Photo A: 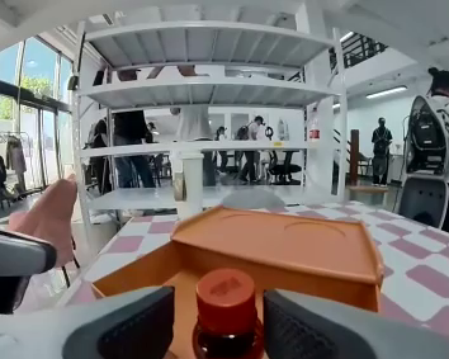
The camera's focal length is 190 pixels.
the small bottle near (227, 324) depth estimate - 0.07 m
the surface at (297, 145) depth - 1.31 m
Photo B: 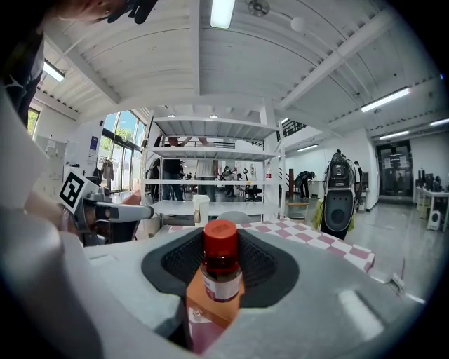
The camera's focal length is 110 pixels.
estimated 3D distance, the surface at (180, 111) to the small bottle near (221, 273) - 8.36 m
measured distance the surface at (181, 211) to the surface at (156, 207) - 0.41 m
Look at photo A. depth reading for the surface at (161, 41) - 1.29 m
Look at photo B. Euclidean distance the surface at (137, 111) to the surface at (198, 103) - 5.44 m
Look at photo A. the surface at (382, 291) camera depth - 0.19 m
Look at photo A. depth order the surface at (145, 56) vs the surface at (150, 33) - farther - The surface at (145, 56)
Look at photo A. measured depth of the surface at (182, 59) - 1.64 m
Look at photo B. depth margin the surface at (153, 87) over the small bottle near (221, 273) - 1.48 m
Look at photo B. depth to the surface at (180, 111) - 6.36 m
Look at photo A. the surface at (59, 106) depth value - 4.96 m
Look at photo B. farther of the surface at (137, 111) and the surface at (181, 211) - The surface at (137, 111)
